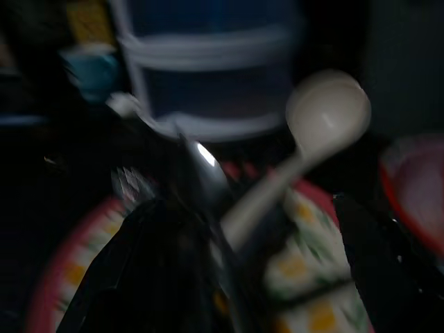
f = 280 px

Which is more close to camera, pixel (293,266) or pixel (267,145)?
pixel (293,266)

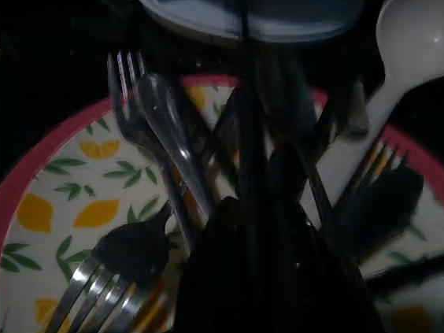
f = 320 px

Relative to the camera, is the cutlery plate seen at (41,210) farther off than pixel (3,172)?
No

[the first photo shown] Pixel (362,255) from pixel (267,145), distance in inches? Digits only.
9.2

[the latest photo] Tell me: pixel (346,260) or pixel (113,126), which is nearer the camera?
pixel (346,260)

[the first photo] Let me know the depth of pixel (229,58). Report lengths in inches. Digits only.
11.7

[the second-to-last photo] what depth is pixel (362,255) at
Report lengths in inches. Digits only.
3.3

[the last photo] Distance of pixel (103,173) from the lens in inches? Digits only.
5.9

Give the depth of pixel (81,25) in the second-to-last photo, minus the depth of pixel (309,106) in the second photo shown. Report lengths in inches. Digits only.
13.9

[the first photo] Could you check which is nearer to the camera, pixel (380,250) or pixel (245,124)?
pixel (380,250)

